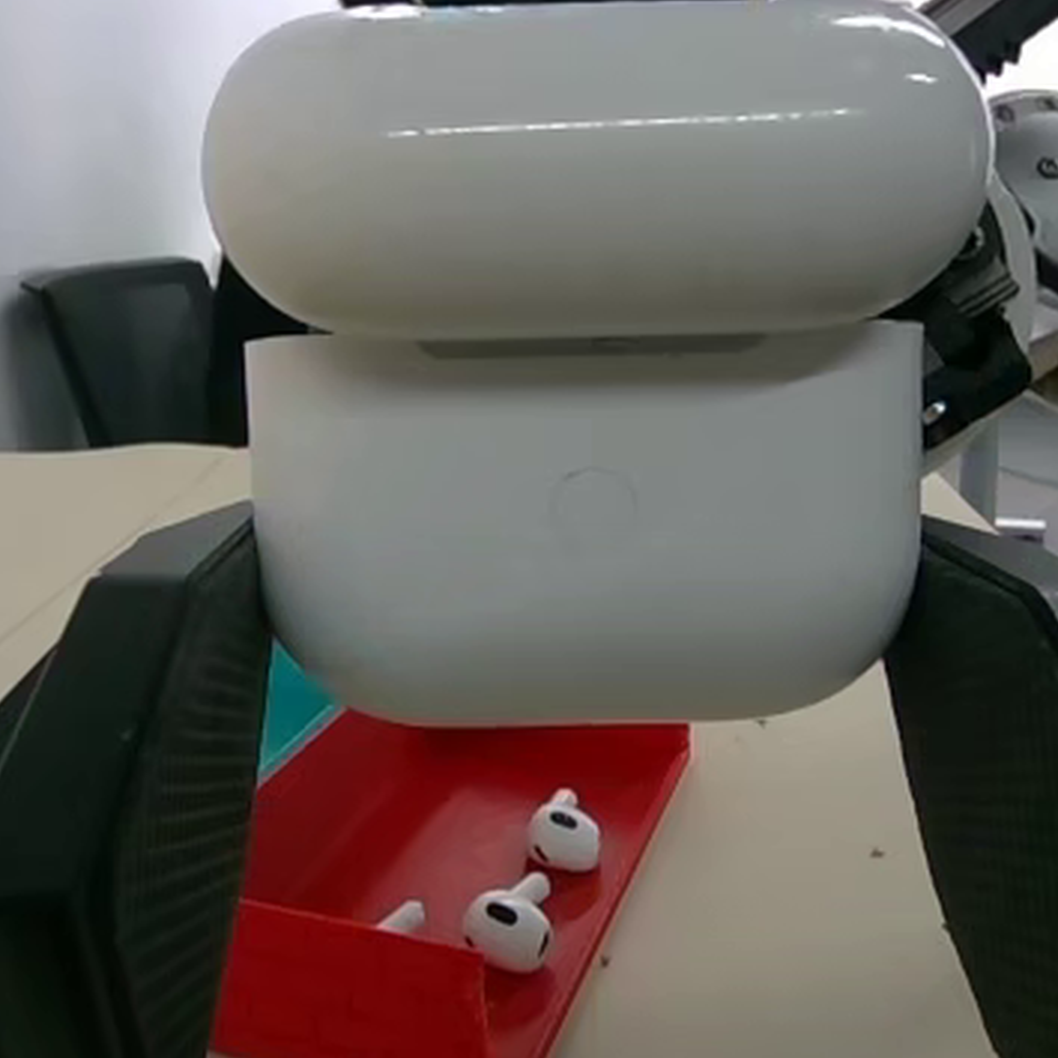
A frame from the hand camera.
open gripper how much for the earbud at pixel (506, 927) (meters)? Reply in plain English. For the earbud at pixel (506, 927), the width is 0.02 meters.
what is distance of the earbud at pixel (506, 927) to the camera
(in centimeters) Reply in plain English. The camera is separated from the earbud at pixel (506, 927) by 27 centimeters.
